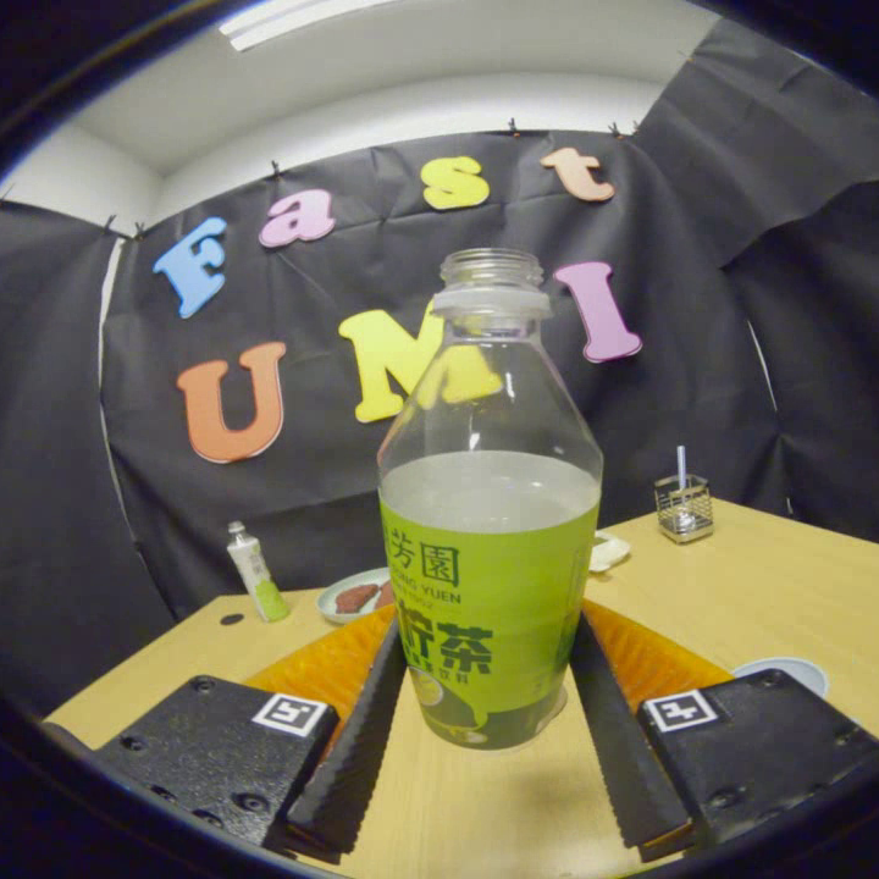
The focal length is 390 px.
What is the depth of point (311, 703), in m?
0.07
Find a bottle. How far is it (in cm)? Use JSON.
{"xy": [488, 455], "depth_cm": 9.6}
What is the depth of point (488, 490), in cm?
9.4
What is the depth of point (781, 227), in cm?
60.2
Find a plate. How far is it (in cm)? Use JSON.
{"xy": [375, 575], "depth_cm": 68.3}
